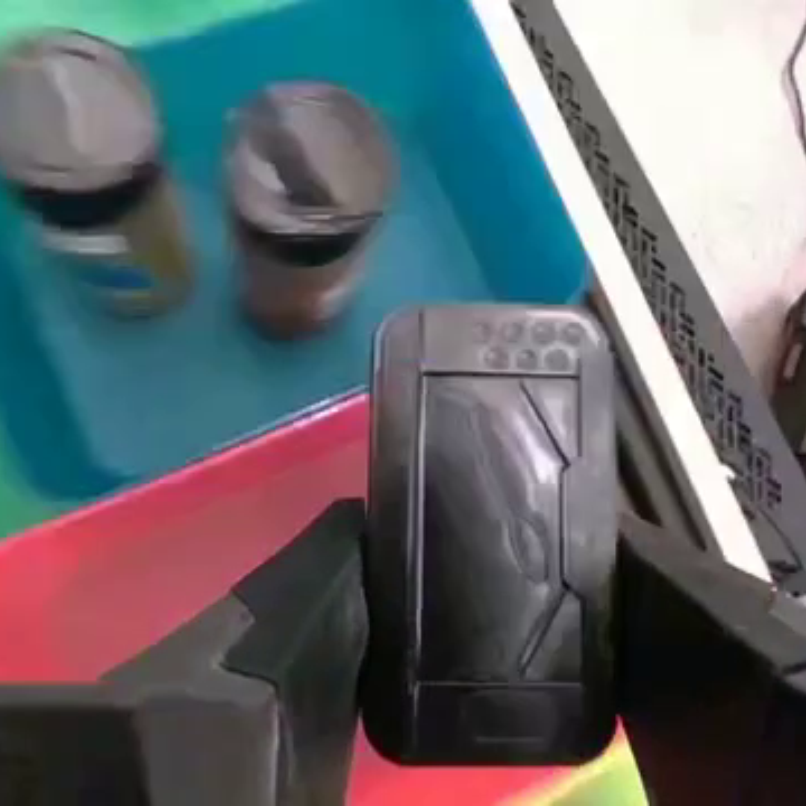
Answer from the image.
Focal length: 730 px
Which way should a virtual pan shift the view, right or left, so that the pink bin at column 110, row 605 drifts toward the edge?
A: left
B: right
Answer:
B
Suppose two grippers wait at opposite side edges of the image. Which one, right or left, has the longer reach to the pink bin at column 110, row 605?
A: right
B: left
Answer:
A
